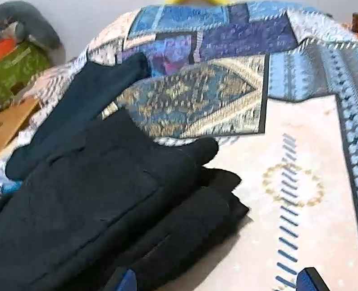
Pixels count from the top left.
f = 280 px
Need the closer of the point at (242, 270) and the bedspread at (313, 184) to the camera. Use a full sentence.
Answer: For the point at (242, 270) versus the bedspread at (313, 184), closer to the camera is the point at (242, 270).
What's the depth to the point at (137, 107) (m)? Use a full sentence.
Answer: As far as I can tell, the point at (137, 107) is 0.394 m from the camera.
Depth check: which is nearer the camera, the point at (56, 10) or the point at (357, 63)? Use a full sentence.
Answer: Out of the point at (56, 10) and the point at (357, 63), closest to the camera is the point at (357, 63).
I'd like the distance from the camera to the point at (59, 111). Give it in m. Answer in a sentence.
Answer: The camera's distance to the point at (59, 111) comes out to 0.560 m.
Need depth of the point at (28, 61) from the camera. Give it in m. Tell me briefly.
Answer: The scene depth at the point at (28, 61) is 1.492 m.
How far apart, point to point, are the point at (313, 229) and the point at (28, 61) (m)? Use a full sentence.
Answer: The estimated distance from the point at (28, 61) to the point at (313, 229) is 1.773 m.
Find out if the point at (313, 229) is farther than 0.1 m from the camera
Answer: yes
